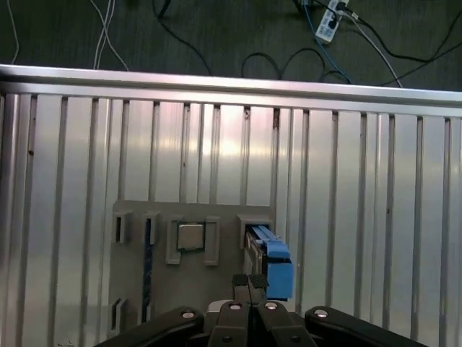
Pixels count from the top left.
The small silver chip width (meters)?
About 0.032 m.
